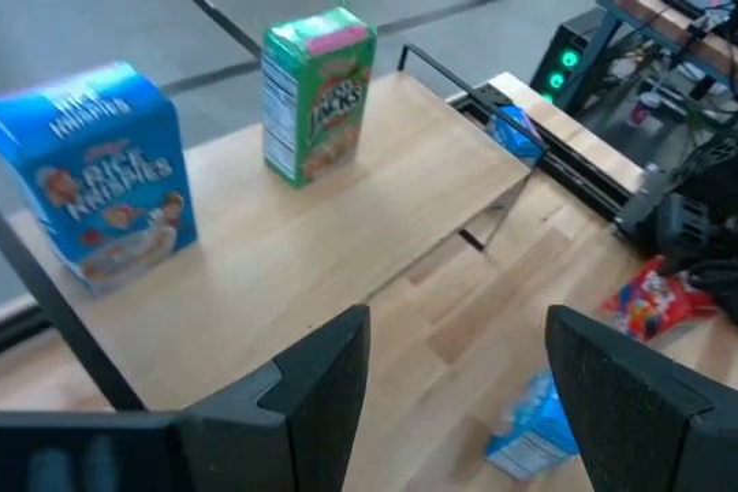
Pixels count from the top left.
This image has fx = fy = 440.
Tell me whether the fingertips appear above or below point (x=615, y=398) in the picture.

Above.

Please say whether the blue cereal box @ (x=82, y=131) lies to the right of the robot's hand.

No.

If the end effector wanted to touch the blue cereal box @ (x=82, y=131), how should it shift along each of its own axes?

16.9 cm left; 3.7 cm up; 11.3 cm forward.

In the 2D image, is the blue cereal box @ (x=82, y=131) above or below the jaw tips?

Above.

